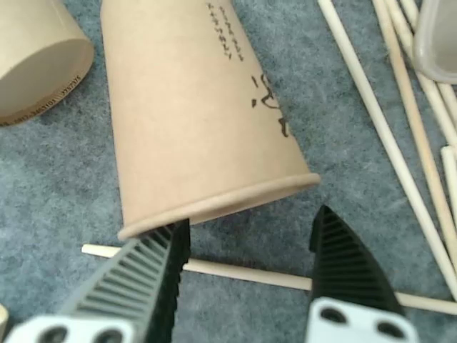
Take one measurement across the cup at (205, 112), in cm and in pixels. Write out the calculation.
Actual span ≈ 6.0 cm
Opposite edges: (112, 120), (279, 106)
Span in the image = sqrt((279 - 112)^2 + (120 - 106)^2) = 168 px
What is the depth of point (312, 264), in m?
0.165
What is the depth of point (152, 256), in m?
0.097
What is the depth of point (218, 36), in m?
0.113
